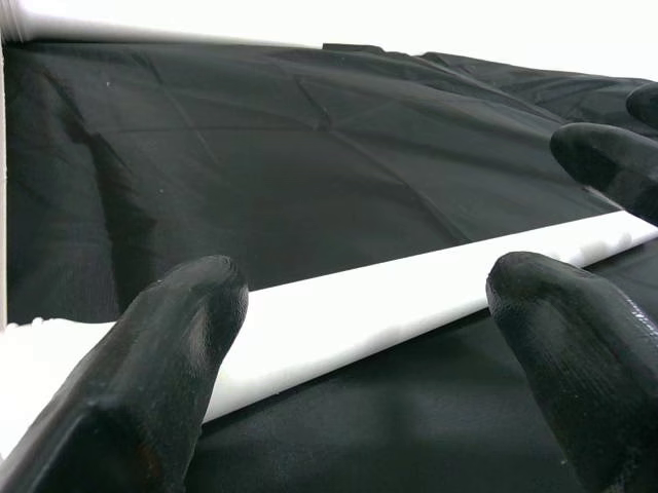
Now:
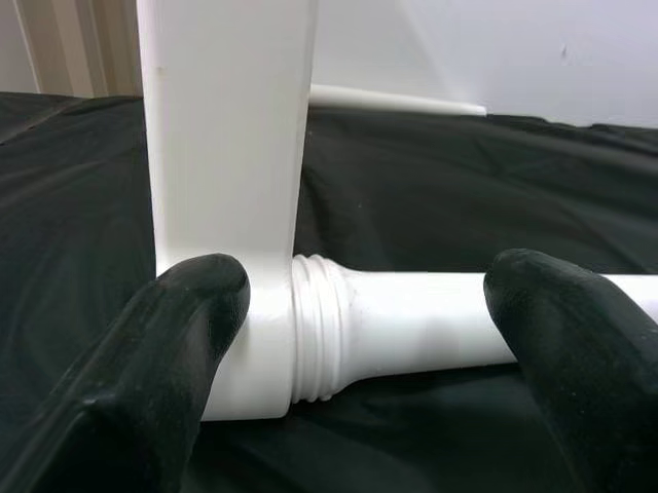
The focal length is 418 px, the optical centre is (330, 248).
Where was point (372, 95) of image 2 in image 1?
[190, 25]
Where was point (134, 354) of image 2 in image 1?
on the gripper
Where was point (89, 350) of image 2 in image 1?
on the gripper
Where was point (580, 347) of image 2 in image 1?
on the gripper
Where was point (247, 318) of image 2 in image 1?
out of view
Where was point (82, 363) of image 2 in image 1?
on the gripper
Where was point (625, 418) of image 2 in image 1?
on the gripper
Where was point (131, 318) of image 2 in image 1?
on the gripper
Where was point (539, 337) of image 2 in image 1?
on the gripper
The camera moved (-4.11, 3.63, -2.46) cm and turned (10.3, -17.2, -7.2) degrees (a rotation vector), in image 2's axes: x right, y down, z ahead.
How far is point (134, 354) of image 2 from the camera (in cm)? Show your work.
Same point in image 1: it moves with the camera, so can't triangulate
Depth ≈ 6.0 cm
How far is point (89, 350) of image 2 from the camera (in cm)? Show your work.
Same point in image 1: it moves with the camera, so can't triangulate
Depth ≈ 6.2 cm
